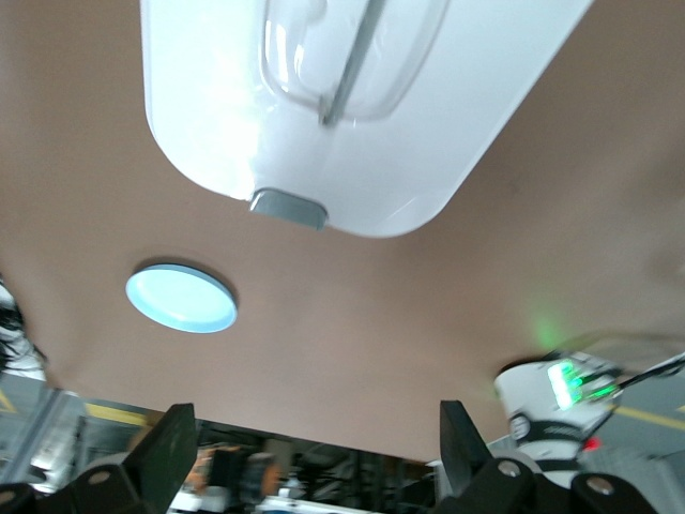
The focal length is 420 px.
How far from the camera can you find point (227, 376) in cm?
96.0

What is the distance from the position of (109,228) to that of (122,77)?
25.9 cm

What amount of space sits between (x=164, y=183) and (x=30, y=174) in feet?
0.597

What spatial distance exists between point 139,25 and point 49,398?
3.634ft

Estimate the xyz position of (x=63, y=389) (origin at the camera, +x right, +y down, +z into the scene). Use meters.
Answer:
(-0.761, 0.353, 1.110)

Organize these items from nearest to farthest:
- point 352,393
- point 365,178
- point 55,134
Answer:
1. point 365,178
2. point 55,134
3. point 352,393

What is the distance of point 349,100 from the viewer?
0.893ft

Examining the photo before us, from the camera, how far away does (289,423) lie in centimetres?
115.9

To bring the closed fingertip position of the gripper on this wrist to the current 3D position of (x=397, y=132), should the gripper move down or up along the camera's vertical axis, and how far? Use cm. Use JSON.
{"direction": "up", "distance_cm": 14.8}

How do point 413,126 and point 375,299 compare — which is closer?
point 413,126

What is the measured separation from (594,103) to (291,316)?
551 mm

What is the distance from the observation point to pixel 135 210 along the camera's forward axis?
580 millimetres

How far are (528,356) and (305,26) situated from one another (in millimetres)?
740

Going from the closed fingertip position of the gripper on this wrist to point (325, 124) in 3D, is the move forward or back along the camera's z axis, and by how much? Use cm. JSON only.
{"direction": "forward", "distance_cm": 12.3}

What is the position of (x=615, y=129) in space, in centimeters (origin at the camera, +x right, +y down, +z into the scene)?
(28.9, -13.8, 43.7)

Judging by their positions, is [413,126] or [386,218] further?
[386,218]

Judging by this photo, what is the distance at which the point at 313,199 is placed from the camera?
1.108 ft

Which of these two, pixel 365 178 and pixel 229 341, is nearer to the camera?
pixel 365 178

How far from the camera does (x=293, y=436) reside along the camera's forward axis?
1244mm

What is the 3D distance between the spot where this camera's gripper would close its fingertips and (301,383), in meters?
0.833

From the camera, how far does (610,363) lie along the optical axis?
2.595 feet

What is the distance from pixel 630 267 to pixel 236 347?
710 mm

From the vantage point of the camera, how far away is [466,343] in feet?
2.544

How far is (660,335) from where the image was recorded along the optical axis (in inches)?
28.00

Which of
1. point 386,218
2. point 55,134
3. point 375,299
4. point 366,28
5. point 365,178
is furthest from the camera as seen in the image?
point 375,299

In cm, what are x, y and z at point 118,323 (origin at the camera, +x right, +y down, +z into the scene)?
(-45.2, 13.0, 82.0)

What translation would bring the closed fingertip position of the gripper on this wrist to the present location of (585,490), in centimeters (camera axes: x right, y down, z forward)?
(6.6, -0.7, -7.0)
